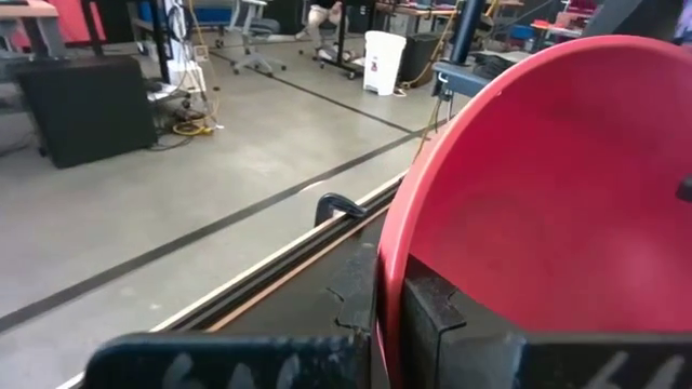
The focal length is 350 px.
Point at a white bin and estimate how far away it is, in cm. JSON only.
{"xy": [385, 43], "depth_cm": 399.5}
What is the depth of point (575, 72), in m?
0.114
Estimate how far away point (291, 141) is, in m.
2.872
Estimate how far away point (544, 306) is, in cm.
15.1
